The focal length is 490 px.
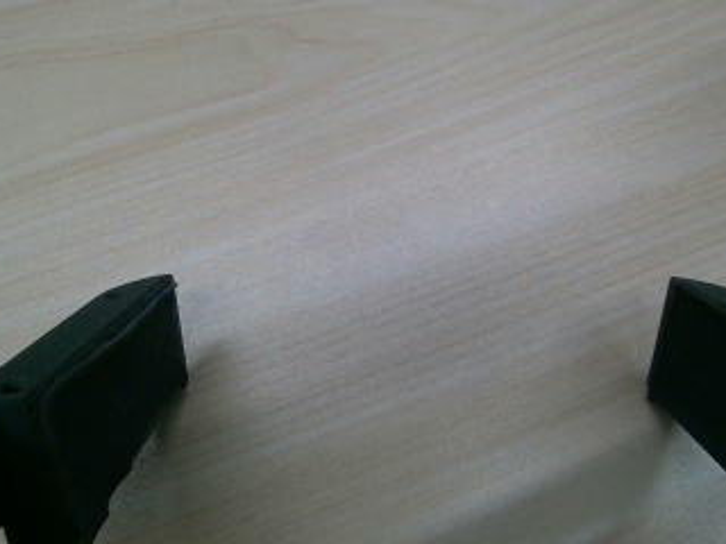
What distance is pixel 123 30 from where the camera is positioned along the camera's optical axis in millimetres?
146

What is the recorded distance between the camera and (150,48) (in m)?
0.143

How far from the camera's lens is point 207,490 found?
3.60 inches

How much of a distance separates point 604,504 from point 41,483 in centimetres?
8.9

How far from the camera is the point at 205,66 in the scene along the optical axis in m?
0.139

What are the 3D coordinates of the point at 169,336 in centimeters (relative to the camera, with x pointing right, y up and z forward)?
(-3.2, -1.1, 8.3)

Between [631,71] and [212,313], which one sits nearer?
[212,313]

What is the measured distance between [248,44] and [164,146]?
41 millimetres

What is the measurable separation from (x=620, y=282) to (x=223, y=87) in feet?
0.369

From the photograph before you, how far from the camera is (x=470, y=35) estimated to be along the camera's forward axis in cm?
14.3

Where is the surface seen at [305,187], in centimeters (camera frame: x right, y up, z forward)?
(-1.4, 2.1, 12.0)

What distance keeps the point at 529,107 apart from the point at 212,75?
8.7 cm

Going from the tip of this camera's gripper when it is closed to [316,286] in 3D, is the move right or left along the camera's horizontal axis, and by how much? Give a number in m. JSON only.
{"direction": "left", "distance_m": 0.022}

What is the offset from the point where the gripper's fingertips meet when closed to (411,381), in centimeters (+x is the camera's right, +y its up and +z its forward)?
(-0.2, -1.5, -1.4)

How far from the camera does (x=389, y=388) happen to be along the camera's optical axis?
9.9 cm

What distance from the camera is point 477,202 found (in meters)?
0.117

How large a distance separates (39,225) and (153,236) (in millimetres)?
28

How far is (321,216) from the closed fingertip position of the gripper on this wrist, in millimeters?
30

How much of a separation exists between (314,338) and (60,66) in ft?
0.364

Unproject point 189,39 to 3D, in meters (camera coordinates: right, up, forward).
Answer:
(-0.051, 0.068, 0.144)

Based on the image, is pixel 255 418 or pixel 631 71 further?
pixel 631 71

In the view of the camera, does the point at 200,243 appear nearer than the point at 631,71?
Yes

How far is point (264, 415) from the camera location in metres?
0.097

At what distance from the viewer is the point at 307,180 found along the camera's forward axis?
0.121 meters

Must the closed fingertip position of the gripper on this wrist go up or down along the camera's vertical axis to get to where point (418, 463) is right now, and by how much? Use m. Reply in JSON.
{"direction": "down", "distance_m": 0.029}
